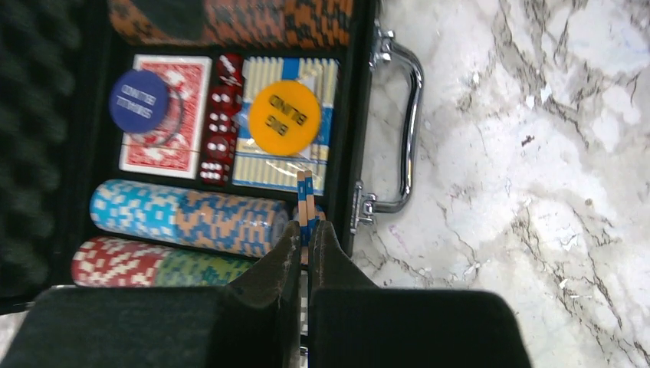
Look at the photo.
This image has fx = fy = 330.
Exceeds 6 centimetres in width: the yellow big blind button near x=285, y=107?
No
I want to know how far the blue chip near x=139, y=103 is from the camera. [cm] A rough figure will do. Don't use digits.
Twenty-four centimetres
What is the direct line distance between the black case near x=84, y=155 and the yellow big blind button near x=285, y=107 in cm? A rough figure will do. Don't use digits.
Sixteen centimetres
